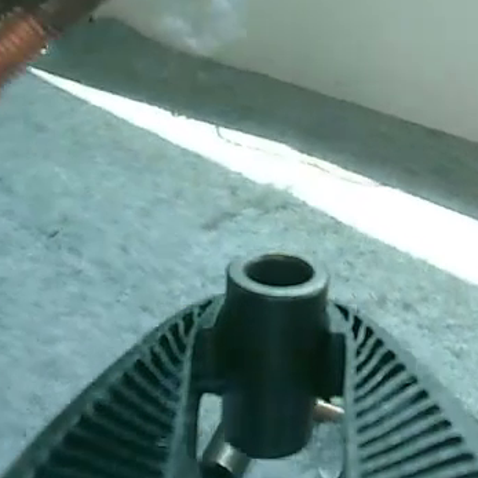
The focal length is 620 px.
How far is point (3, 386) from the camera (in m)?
0.28
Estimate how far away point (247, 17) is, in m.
0.61
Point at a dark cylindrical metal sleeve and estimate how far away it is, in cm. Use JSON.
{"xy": [273, 335], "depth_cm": 11.0}
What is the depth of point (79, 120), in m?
0.52
